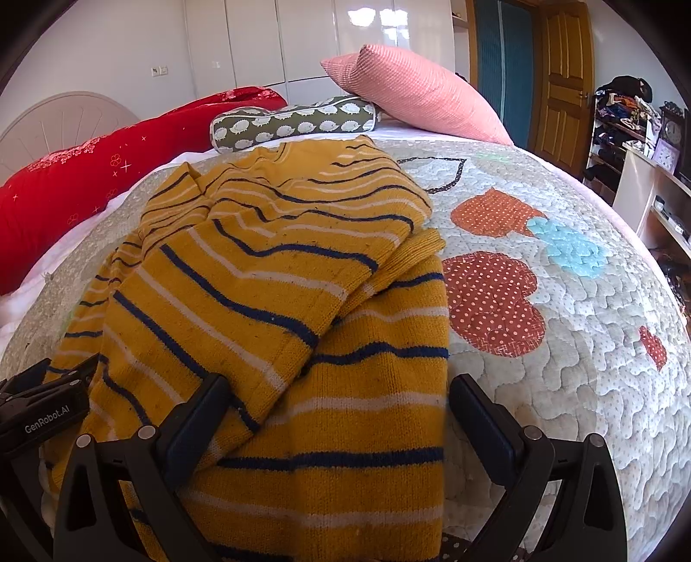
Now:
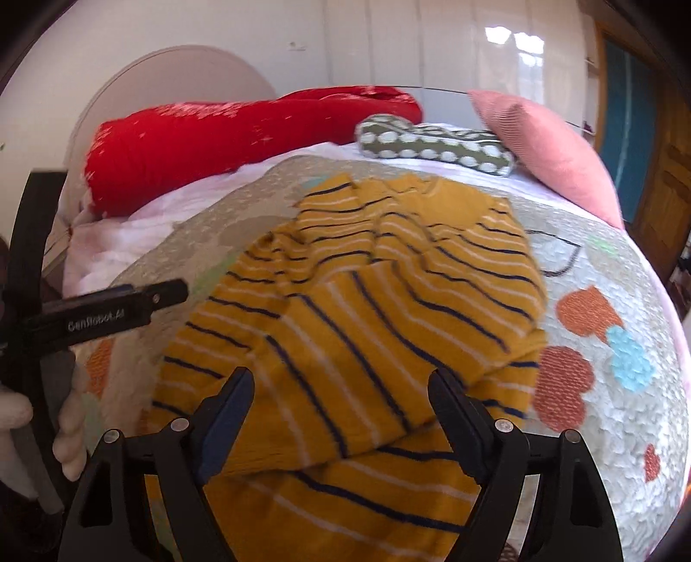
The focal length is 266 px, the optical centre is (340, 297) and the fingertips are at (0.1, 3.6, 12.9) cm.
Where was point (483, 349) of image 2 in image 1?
[341, 277]
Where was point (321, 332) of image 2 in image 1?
[132, 326]
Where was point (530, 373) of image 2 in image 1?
[434, 289]
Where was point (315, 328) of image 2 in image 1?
[127, 325]
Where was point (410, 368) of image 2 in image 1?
[231, 333]
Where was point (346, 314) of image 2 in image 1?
[156, 294]
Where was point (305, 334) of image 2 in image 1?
[119, 336]
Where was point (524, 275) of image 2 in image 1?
[390, 183]
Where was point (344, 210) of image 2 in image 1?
[186, 200]
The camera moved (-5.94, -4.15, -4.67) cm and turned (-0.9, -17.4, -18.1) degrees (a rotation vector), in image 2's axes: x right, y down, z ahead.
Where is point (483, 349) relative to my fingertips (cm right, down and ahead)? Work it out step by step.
In image 1: (341, 277)
Lens distortion: too large to triangulate
Estimated depth ≈ 16.1 cm
Right of the camera ≈ 9.8 cm
Down from the camera ≈ 3.6 cm
Offset = (right, down, depth) - fingertips = (9.8, 3.6, 16.1) - (0.1, 3.6, 12.9) = (9.7, 0.0, 3.2) cm
Would closing now pinch that exact spot? no
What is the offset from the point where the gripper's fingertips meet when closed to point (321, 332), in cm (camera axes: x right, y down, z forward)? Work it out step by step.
In image 1: (132, 326)
Lens distortion: too large to triangulate
Estimated depth ≈ 18.2 cm
Right of the camera = (x - centre x) × depth / focal length = (321 - 340) × 18.2 / 266 = -1.3 cm
Down from the camera = (y - centre y) × depth / focal length = (332 - 297) × 18.2 / 266 = 2.4 cm
Offset = (right, down, depth) - fingertips = (-1.3, 2.4, 18.2) - (0.1, 3.6, 12.9) = (-1.4, -1.2, 5.3) cm
Would closing now pinch that exact spot? no
